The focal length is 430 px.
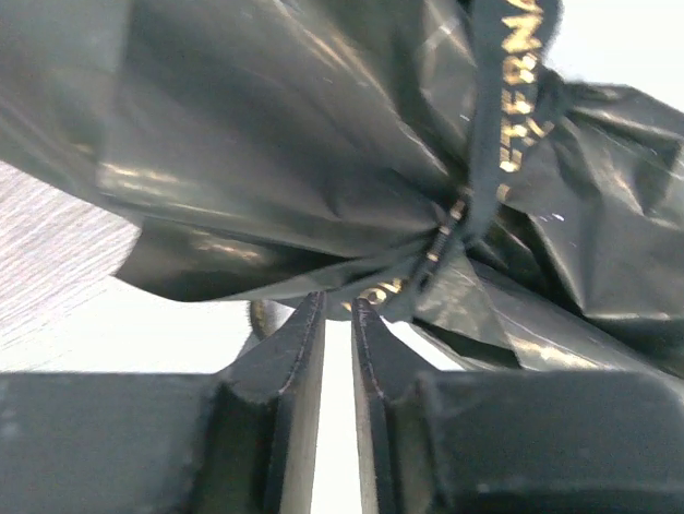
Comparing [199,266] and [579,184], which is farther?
[199,266]

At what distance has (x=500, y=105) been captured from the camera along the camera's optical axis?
0.128 meters

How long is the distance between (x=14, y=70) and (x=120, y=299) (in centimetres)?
15.1

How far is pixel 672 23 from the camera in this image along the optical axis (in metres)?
0.161

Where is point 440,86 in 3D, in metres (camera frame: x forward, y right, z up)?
(0.134, 0.031, 0.054)

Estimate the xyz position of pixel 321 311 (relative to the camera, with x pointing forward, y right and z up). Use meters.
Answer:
(0.134, -0.006, -0.017)

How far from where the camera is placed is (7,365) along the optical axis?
324mm

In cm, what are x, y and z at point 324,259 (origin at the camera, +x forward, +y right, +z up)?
(17.2, -0.7, -0.1)

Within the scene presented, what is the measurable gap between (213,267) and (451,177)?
108 mm

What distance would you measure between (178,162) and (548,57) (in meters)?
0.153

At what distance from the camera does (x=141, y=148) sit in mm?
126

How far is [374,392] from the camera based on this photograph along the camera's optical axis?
0.221 ft

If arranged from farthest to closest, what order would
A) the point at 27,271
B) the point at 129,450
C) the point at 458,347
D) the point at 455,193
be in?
the point at 27,271 → the point at 458,347 → the point at 455,193 → the point at 129,450

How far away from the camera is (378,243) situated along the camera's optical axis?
15.4cm

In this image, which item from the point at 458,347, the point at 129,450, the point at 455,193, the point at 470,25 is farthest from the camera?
the point at 458,347

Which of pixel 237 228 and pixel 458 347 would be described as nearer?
pixel 237 228

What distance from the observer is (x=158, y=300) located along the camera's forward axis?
26.8 centimetres

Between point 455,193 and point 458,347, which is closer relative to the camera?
point 455,193

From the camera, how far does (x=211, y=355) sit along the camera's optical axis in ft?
0.891

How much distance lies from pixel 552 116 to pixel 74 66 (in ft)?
0.573

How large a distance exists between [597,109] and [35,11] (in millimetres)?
203

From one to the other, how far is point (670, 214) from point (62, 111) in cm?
22.8

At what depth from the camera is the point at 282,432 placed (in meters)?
0.056
